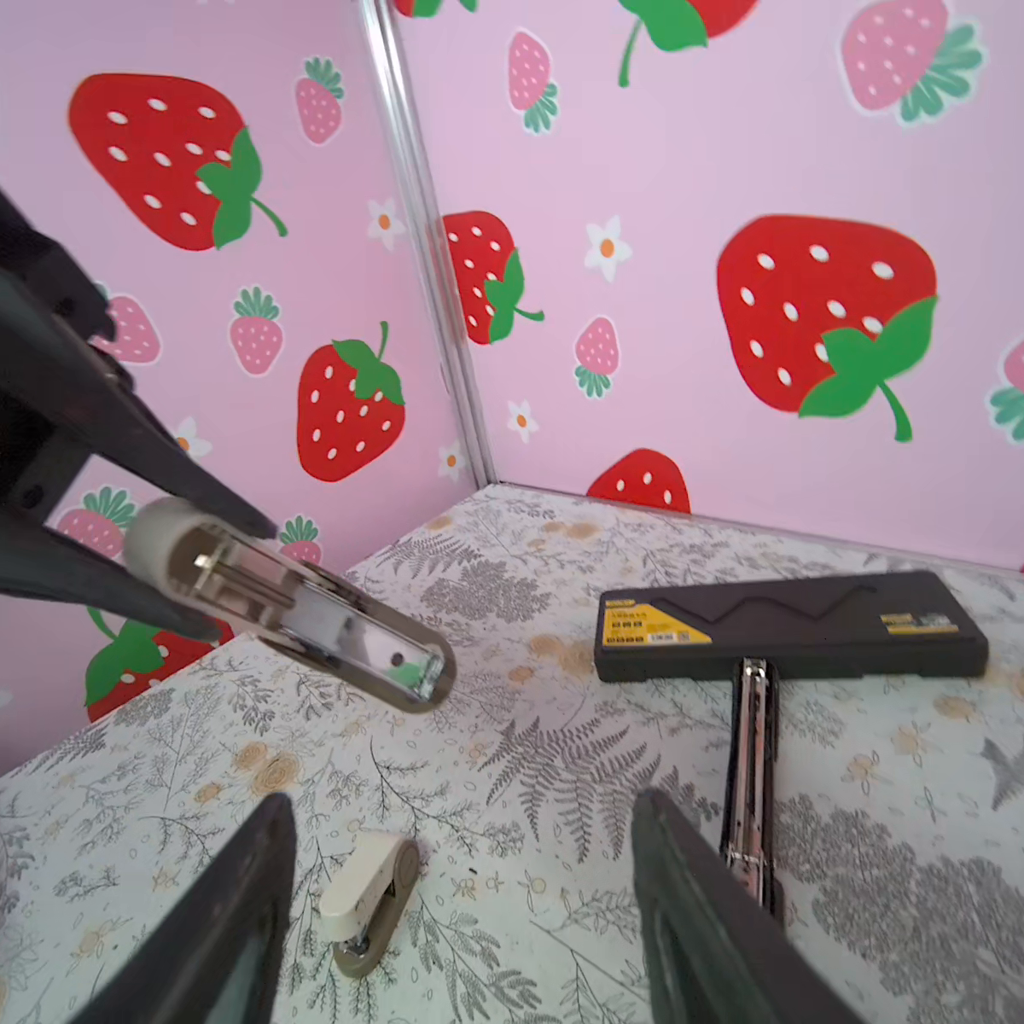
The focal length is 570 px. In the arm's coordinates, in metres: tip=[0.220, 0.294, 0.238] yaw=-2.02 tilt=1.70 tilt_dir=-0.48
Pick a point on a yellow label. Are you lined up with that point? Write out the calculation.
Yellow label: pixel (636, 624)
Spot straight below the gripper: below the picture
Offset right in the picture ≈ 0.104 m
Offset up in the picture ≈ 0.332 m
Picture right, in the arm's axes = (cos(yaw), sin(yaw)) = (cos(-2.02), sin(-2.02)) = (-0.434, -0.901)
Picture up, in the arm's axes = (-sin(yaw), cos(yaw)) = (0.901, -0.434)
Move = offset right * picture right + offset up * picture up = 0.104 * (-0.434, -0.901) + 0.332 * (0.901, -0.434) = (0.254, -0.238) m
New position = tip + move = (0.220, 0.294) + (0.254, -0.238) = (0.474, 0.056) m
Length of the move = sqrt(0.254^2 + (-0.238)^2) = 0.348 m
Lined up (within 0.02 m)? 0.348 >= 0.02, so no
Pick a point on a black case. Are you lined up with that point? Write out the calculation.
Black case: pixel (829, 627)
Spot straight below the gripper: below the picture
Offset right in the picture ≈ 0.227 m
Offset up in the picture ≈ 0.280 m
Picture right, in the arm's axes = (cos(yaw), sin(yaw)) = (cos(-2.02), sin(-2.02)) = (-0.434, -0.901)
Picture up, in the arm's axes = (-sin(yaw), cos(yaw)) = (0.901, -0.434)
Move = offset right * picture right + offset up * picture up = 0.227 * (-0.434, -0.901) + 0.280 * (0.901, -0.434) = (0.154, -0.326) m
New position = tip + move = (0.220, 0.294) + (0.154, -0.326) = (0.374, -0.032) m
Length of the move = sqrt(0.154^2 + (-0.326)^2) = 0.361 m
Lined up (within 0.02 m)? 0.361 >= 0.02, so no
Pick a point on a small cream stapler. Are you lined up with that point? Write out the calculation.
Small cream stapler: pixel (363, 901)
Spot straight below the gripper: below the picture
Offset right in the picture ≈ -0.096 m
Offset up in the picture ≈ 0.149 m
Picture right, in the arm's axes = (cos(yaw), sin(yaw)) = (cos(-2.02), sin(-2.02)) = (-0.434, -0.901)
Picture up, in the arm's axes = (-sin(yaw), cos(yaw)) = (0.901, -0.434)
Move = offset right * picture right + offset up * picture up = -0.096 * (-0.434, -0.901) + 0.149 * (0.901, -0.434) = (0.176, 0.022) m
New position = tip + move = (0.220, 0.294) + (0.176, 0.022) = (0.396, 0.316) m
Length of the move = sqrt(0.176^2 + 0.022^2) = 0.177 m
Lined up (within 0.02 m)? 0.177 >= 0.02, so no
